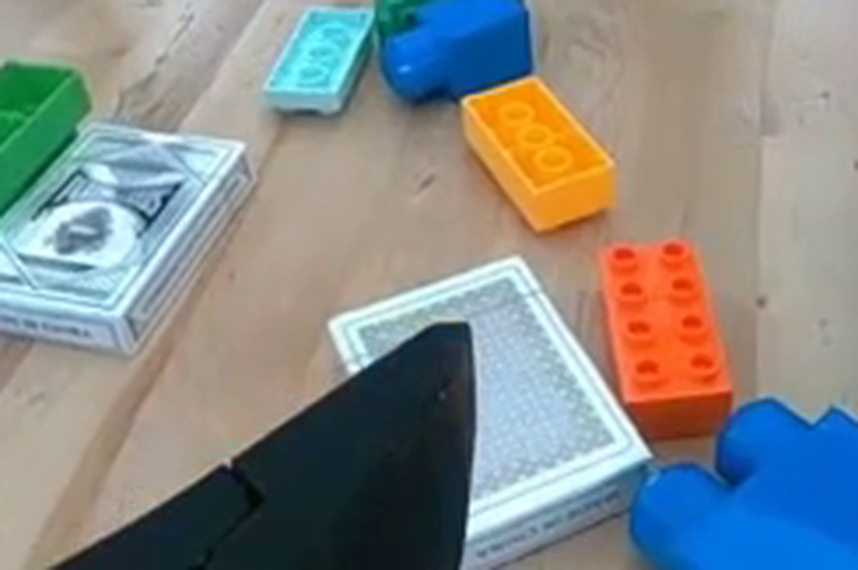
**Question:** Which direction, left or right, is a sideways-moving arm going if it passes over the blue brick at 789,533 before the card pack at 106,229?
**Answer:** left

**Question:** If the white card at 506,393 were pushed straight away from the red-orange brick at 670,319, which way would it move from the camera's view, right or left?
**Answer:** left

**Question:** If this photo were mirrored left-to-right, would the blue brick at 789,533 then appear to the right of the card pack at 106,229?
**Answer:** no

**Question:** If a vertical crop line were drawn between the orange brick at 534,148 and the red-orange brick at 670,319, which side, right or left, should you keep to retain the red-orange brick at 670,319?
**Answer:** right

